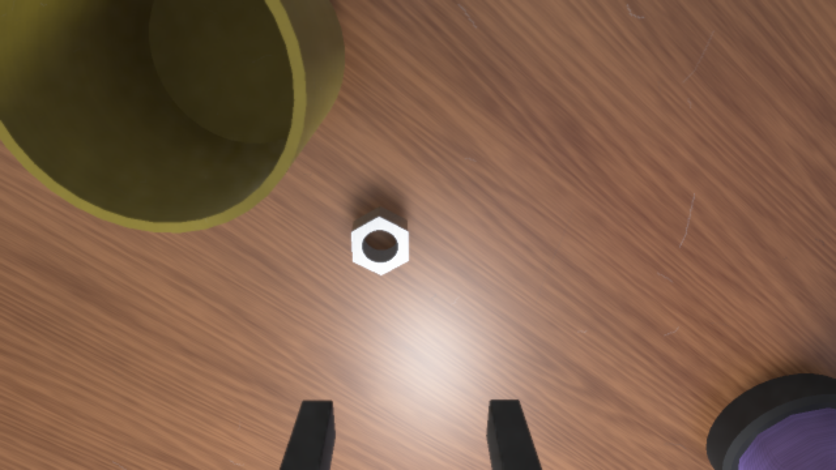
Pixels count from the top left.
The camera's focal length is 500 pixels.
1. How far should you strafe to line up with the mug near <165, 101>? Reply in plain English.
About 10.0cm left, I think.
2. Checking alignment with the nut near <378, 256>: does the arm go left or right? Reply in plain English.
Left, as far as I can tell.
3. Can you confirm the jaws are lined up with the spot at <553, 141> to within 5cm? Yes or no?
no
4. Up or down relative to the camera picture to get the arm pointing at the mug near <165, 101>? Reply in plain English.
Direction: up.
